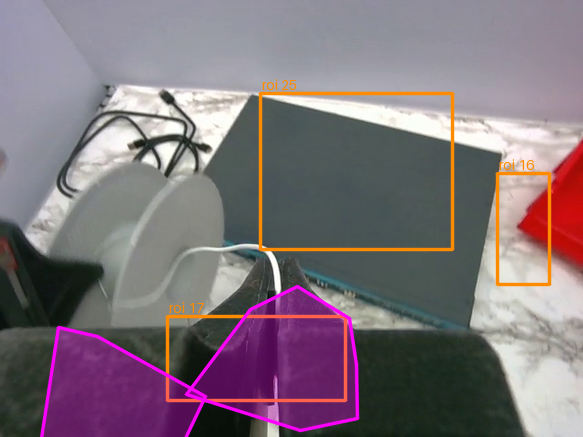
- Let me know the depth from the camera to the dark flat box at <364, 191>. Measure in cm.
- 54.7 centimetres
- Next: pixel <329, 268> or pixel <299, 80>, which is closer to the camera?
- Pixel <329, 268>
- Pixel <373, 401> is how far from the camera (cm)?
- 3.0 centimetres
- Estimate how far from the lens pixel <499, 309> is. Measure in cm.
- 48.8 centimetres
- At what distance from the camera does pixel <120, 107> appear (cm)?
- 75.2 centimetres
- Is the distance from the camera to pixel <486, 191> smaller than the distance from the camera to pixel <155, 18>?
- Yes
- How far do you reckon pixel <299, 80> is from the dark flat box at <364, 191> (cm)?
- 28.1 centimetres
